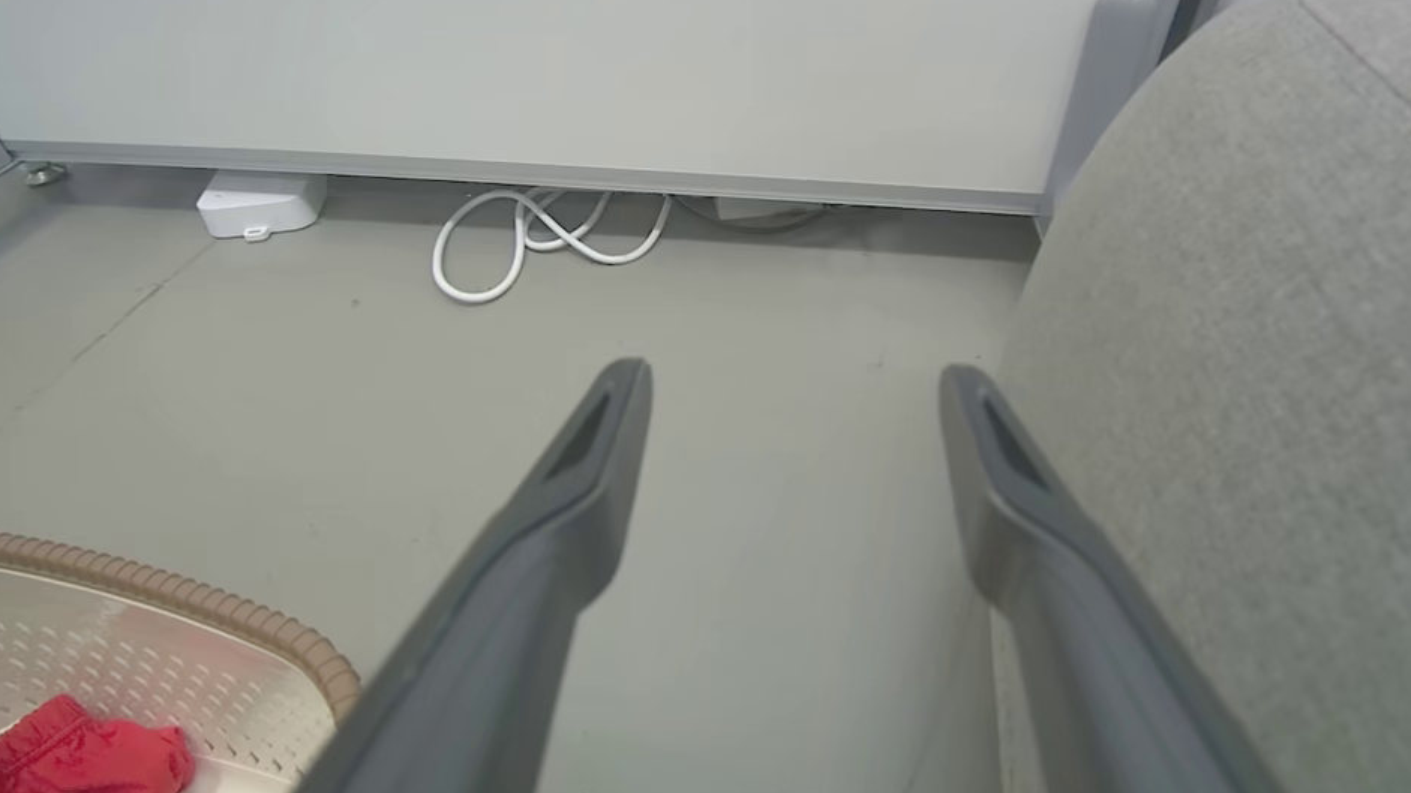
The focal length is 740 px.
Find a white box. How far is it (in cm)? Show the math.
Position in the image: (260, 207)
Endpoints: (197, 205), (319, 210)
Span in pixels = sqrt((319 - 197)**2 + (210 - 205)**2) = 122 px
True span ~ 10.4 cm
Depth = focal length * true span / span in pixels = 740 * 10.4 / 122 = 63.1 cm
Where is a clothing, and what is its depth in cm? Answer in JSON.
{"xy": [12, 787], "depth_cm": 27.3}
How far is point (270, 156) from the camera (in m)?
0.62
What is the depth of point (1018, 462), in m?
0.09
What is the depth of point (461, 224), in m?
0.68
